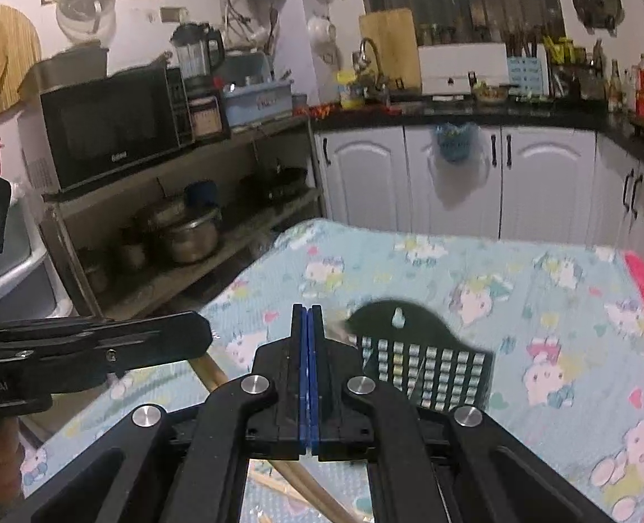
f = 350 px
(1) Which has the larger distance to the camera, the holder at (427, 367) or pixel (363, 13)?
Solution: pixel (363, 13)
(2) Pixel (482, 131) or pixel (456, 27), which one's closer?
Solution: pixel (482, 131)
(3) depth check: pixel (287, 26) vs pixel (72, 388), which is farther
Solution: pixel (287, 26)
(4) From this vantage point, how far off is pixel (232, 51) in feet? No need to be exact. Just the number.
Solution: 4
(5) How far from the holder at (427, 367) is pixel (456, 27) in feet? No need to be exact. Just the number.
Solution: 6
(6) How far away does pixel (543, 33) sit from the point where this was shot in feet? No need to be exact. Just the number.
Solution: 4
